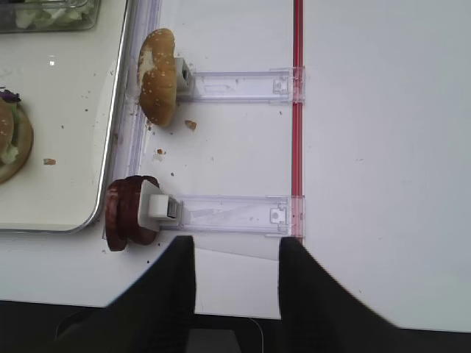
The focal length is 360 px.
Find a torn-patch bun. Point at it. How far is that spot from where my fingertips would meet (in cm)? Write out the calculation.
Where the fingertips would meet: pixel (237, 264), depth ~ 11.9 cm
Torn-patch bun: pixel (156, 69), depth ~ 30.9 cm
Forward = object depth - fingertip depth = 30.9 - 11.9 = 19.0 cm
Right of the fingertips ~ -6.9 cm
Down from the fingertips ~ -11.5 cm
Straight-line distance = sqrt(forward**2 + right**2 + down**2) = sqrt(19.0**2 + (-6.9)**2 + (-11.5)**2) = 23.3 cm
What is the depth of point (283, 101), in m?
0.37
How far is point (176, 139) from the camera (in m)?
0.37
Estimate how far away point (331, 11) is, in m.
0.39
